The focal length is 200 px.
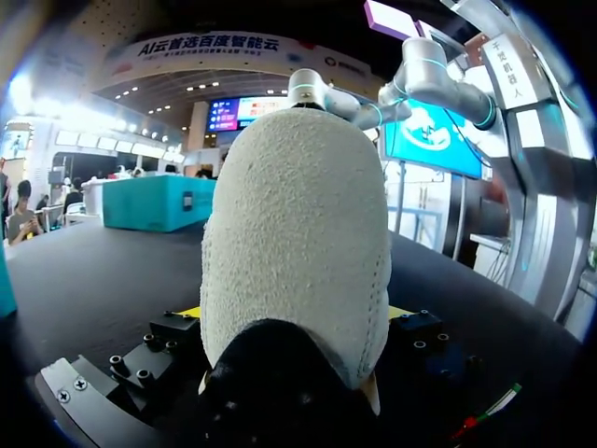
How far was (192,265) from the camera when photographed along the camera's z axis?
24.8 centimetres

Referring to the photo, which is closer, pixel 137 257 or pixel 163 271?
pixel 163 271

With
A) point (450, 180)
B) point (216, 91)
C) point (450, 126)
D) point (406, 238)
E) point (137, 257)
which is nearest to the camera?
point (137, 257)

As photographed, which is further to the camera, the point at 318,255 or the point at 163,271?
the point at 163,271

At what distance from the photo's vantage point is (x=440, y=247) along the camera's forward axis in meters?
1.726

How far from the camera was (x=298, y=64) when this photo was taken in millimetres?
5455

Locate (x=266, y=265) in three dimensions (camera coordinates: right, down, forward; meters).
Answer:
(-0.008, 0.010, 0.053)

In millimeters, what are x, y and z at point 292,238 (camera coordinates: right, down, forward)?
(-1, 3, 53)

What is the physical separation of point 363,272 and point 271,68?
7913 mm

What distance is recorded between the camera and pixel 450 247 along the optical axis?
1.563 meters

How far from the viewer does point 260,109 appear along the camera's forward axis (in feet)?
20.855

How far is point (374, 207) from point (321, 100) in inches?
18.42

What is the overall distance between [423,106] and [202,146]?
6.878 metres

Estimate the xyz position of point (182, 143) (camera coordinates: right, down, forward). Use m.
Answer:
(-4.230, -3.139, 5.903)

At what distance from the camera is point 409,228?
2.973 metres

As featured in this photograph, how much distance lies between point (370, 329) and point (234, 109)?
26.354ft

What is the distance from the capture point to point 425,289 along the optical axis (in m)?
0.209

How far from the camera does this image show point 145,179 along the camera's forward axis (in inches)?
14.75

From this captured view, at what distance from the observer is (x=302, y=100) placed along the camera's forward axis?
38.4 centimetres

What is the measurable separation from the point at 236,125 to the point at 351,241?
7779 millimetres

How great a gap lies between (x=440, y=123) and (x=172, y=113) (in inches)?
314.20

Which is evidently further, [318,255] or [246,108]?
[246,108]

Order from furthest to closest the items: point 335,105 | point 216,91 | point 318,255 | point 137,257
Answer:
point 216,91 > point 335,105 > point 137,257 > point 318,255
